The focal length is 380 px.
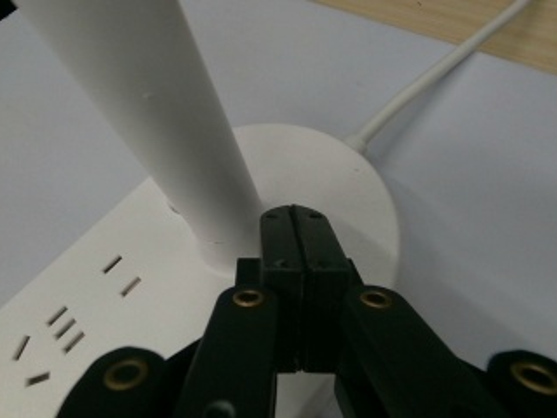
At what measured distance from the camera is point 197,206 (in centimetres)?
9.5

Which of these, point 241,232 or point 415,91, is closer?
point 241,232

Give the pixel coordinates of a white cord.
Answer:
[441, 70]

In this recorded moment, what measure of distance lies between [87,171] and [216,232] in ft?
0.451

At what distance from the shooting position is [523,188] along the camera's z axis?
0.149m

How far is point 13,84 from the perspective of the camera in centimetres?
26.4

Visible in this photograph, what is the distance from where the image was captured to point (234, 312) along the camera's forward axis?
0.065m

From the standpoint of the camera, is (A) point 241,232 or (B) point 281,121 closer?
(A) point 241,232

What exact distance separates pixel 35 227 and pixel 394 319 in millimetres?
188

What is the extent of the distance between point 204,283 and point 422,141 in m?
0.112

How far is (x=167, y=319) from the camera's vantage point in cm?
11.4

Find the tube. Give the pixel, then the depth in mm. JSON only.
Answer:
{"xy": [171, 122], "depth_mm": 71}

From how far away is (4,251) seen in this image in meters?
0.182

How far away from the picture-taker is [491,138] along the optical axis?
0.534 ft

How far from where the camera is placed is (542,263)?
133 mm

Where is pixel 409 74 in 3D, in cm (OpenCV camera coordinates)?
(6.4, -6.6, 19.0)

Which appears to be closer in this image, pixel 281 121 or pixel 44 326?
pixel 44 326

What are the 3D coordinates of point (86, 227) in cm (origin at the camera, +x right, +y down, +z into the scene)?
(-9.4, 0.9, 17.9)
